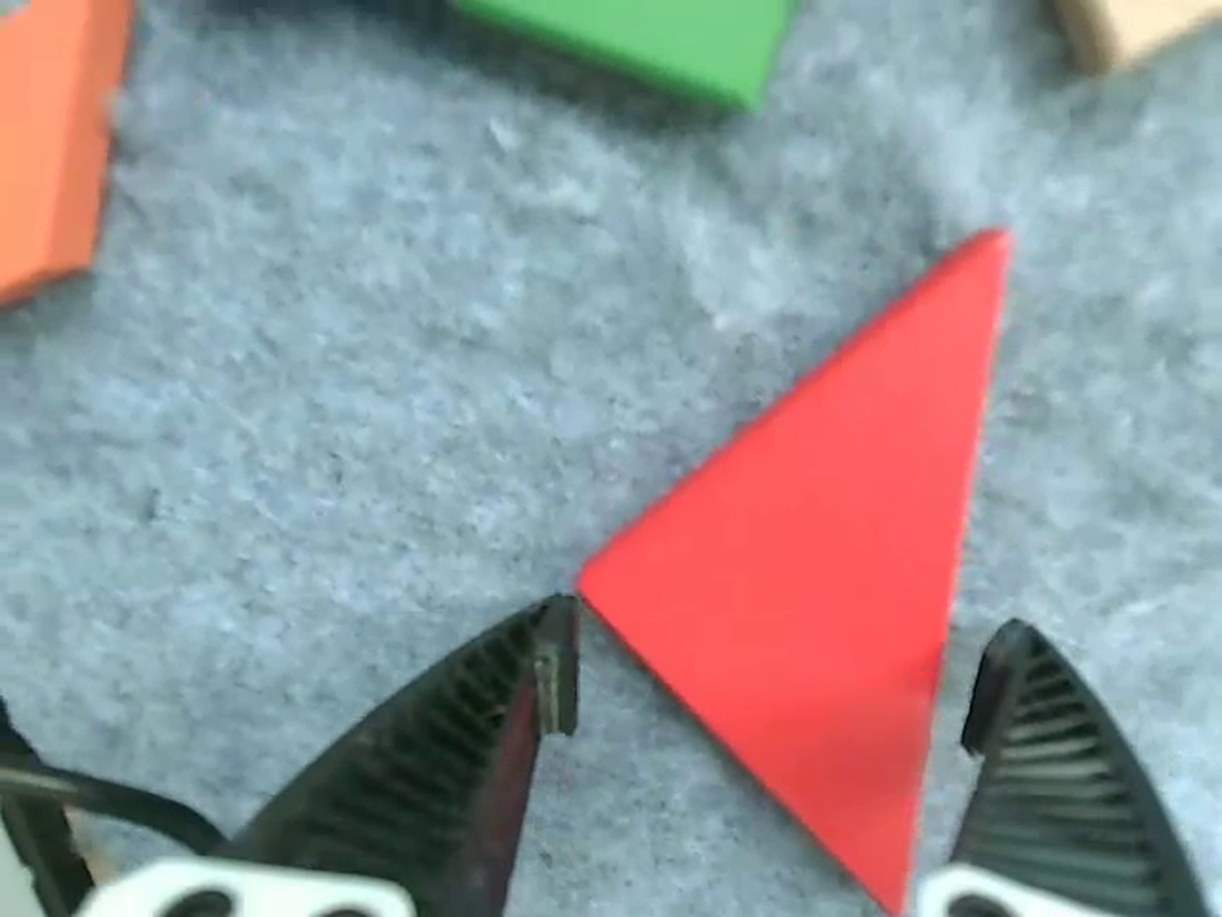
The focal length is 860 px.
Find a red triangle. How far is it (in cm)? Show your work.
Location: (783, 591)
Edges: (637, 520), (954, 573)
Size in pixels = √((954 − 637)² + (573 − 520)²) = 321 px
Real size ≈ 4.1 cm
Distance = focal length × real size ÷ size in pixels = 860 × 4.1 ÷ 321 = 11.0 cm
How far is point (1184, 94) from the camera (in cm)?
9.6
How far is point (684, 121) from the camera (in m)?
0.101
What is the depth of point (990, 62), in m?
0.097
